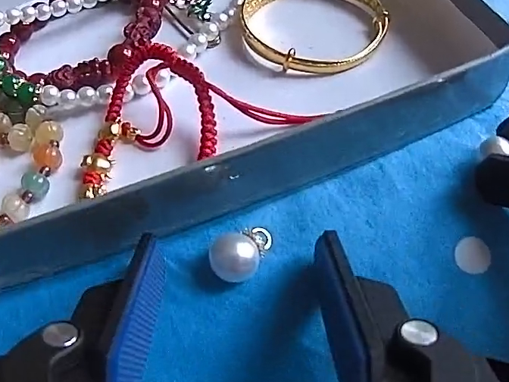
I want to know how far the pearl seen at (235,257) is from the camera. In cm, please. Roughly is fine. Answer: From where the picture was taken, the pearl seen at (235,257) is about 12 cm away.
